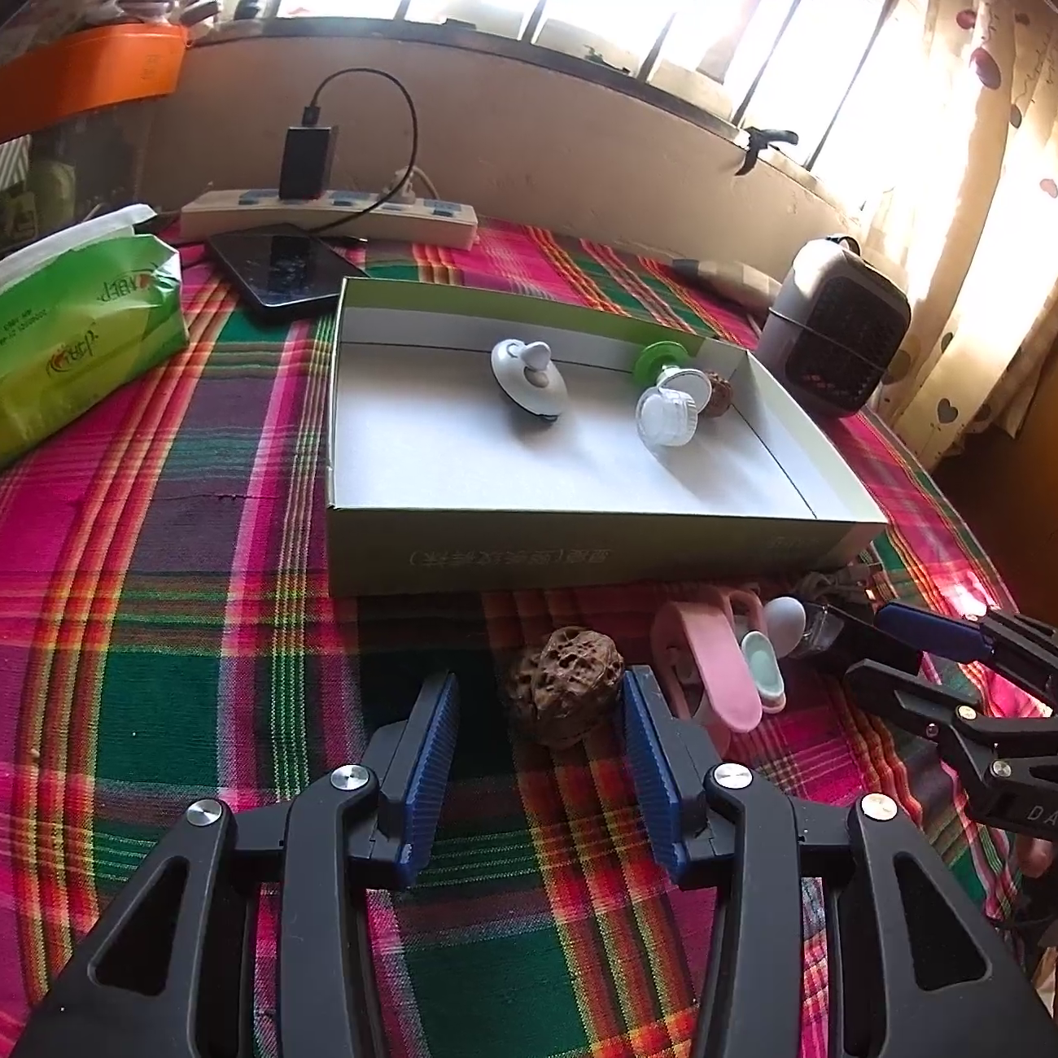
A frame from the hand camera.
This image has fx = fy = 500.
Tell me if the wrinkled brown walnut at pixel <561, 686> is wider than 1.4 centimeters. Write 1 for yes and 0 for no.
1
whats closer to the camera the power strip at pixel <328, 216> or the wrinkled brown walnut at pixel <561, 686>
The wrinkled brown walnut.
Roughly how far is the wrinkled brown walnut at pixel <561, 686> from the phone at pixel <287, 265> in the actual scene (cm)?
About 29 centimeters.
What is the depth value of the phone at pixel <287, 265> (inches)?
About 9 inches.
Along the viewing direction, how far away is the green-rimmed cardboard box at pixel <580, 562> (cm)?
About 15 centimeters.
